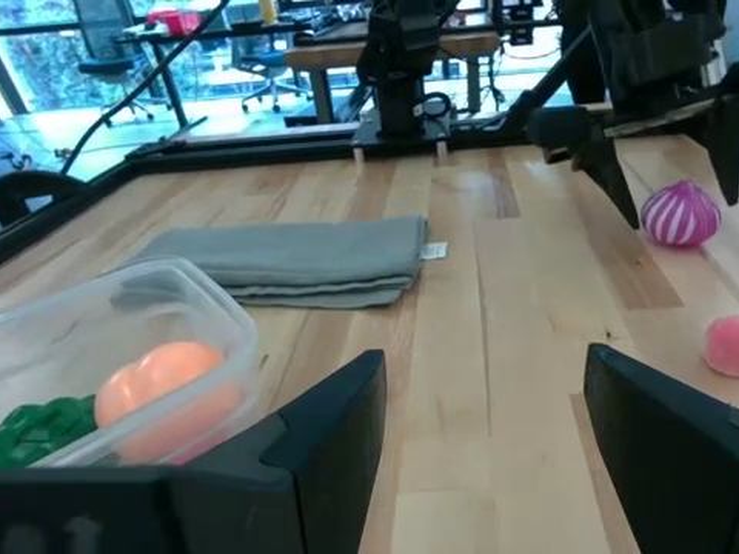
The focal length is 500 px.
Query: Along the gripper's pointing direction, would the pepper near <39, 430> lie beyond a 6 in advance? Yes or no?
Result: no
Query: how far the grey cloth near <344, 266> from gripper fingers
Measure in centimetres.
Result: Something like 28.7 cm.
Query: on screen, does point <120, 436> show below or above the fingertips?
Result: Point <120, 436> appears below the fingertips in the photo.
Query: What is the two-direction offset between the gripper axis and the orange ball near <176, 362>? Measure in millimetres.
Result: Move 118 mm left and 45 mm down.
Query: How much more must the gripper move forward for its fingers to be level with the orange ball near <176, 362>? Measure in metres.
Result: Estimated 0.084 m.
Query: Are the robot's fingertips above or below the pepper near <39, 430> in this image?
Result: The robot's fingertips appear above the pepper near <39, 430> in the image.
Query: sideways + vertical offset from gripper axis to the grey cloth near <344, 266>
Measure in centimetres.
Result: Shift 8.2 cm left and 6.4 cm down.
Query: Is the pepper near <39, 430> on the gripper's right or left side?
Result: Left, I think.
